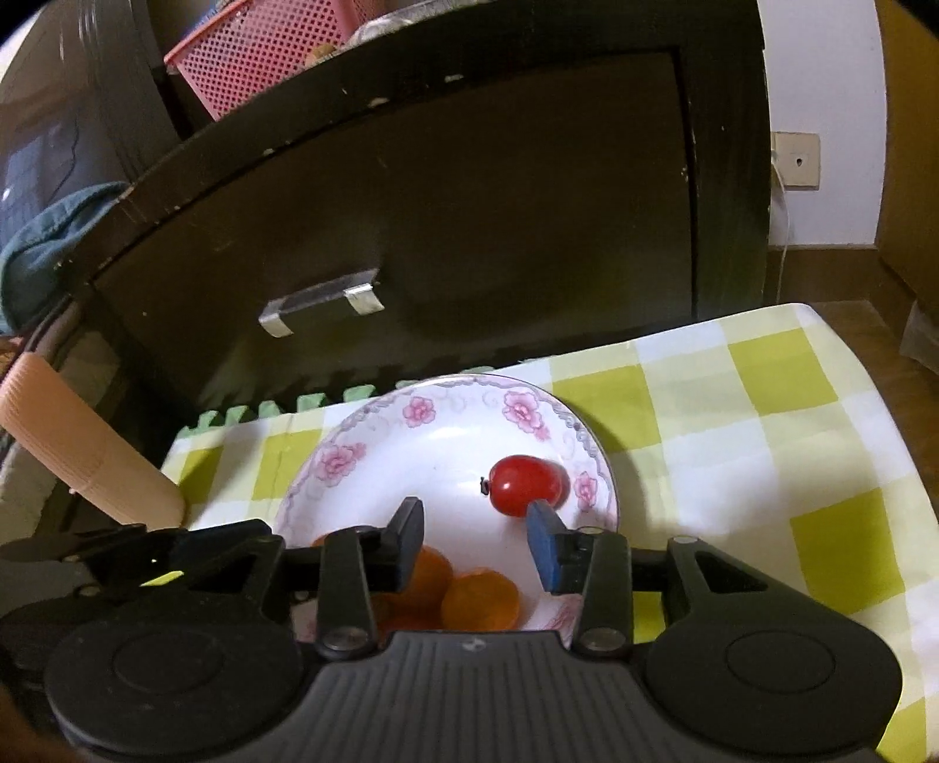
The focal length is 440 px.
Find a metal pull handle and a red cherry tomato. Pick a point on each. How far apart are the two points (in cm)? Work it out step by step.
Metal pull handle: pixel (321, 299), depth ~ 24.6 cm
Red cherry tomato: pixel (526, 485), depth ~ 19.8 cm
Difference across the image ~ 15.3 cm
Depth difference = 24.6 - 19.8 = 4.8 cm
Distance = sqrt(difference across the image**2 + depth difference**2) = sqrt(15.3**2 + 4.8**2) = 16.0 cm
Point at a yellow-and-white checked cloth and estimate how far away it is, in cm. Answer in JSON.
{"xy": [733, 423], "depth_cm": 20.2}
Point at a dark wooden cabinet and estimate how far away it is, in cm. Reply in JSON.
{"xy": [470, 235], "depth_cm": 22.4}
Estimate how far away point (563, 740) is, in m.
0.038
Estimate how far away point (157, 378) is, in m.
0.349
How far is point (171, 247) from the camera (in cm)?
23.8
